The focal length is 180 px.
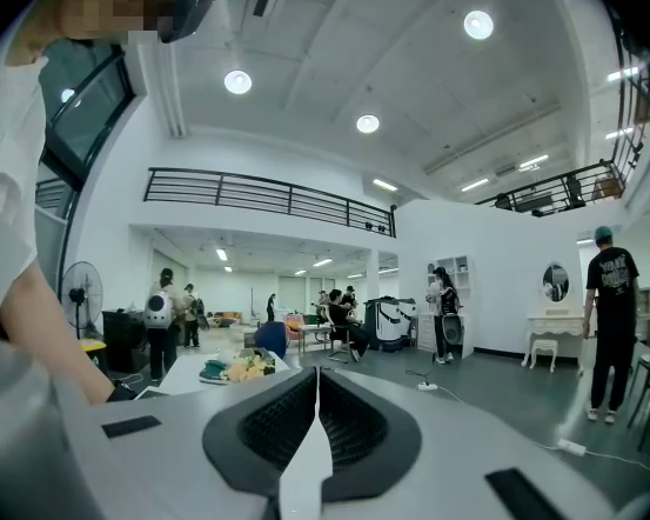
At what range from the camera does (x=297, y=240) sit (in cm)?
389.8

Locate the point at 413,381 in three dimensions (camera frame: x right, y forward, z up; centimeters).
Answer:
(120.4, 191.4, -160.5)

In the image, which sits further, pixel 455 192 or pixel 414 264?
pixel 455 192

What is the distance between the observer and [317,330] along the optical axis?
3324mm

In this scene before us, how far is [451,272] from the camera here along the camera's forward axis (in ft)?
10.80

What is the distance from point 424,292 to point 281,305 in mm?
5228

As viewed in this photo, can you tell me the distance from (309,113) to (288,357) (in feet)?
20.35

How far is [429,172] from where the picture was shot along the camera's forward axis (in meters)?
6.40

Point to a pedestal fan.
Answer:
(81, 294)

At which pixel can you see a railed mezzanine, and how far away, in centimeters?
(260, 195), 366.1 centimeters

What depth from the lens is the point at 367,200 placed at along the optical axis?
660.5 cm

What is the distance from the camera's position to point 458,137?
4.56 metres

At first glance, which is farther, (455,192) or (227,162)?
(455,192)

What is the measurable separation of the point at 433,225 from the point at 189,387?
4841 millimetres

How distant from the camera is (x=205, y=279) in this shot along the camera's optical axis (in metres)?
5.89

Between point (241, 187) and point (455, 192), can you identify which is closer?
point (241, 187)

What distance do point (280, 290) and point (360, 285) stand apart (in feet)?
11.82

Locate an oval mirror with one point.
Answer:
[555, 282]

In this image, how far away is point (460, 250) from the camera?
10.710 ft

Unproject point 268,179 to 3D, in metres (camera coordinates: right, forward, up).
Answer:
(-1.244, 3.728, 1.821)
